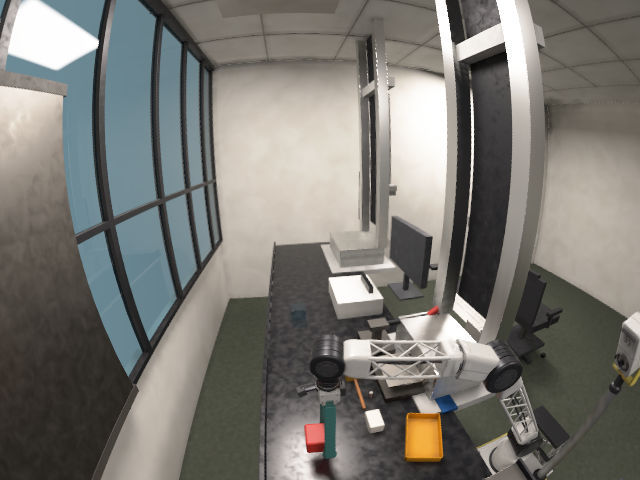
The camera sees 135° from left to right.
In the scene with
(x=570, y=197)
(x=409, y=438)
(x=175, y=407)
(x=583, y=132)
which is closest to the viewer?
(x=409, y=438)

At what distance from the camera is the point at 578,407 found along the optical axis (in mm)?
1313

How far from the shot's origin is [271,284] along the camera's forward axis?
2.088 meters

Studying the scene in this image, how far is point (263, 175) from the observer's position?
3.324 m

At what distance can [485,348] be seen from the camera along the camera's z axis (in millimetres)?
621

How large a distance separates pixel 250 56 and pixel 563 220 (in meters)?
5.694

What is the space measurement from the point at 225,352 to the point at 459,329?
2.357m

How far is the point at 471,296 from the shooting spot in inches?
46.98

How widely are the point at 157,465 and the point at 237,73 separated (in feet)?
12.892

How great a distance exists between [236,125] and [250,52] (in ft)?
3.084

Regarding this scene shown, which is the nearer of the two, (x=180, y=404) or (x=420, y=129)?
(x=180, y=404)

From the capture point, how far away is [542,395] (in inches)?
63.67

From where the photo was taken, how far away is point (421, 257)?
164.4cm

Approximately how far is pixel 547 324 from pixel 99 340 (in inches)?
130.40

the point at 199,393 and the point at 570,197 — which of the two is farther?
the point at 570,197

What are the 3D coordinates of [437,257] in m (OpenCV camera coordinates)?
(1.853, 0.276, 4.009)

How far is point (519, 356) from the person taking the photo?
200.8cm

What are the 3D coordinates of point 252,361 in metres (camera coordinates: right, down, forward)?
(-0.686, 1.235, 2.516)

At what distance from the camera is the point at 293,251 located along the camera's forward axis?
2948mm

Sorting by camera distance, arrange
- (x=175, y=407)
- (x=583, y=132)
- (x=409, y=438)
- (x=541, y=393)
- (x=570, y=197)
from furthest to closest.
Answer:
(x=570, y=197), (x=583, y=132), (x=541, y=393), (x=175, y=407), (x=409, y=438)

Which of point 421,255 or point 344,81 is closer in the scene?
point 421,255

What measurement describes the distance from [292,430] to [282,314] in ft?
2.988

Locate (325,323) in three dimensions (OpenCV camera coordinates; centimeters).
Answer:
(3.5, 52.6, 165.7)
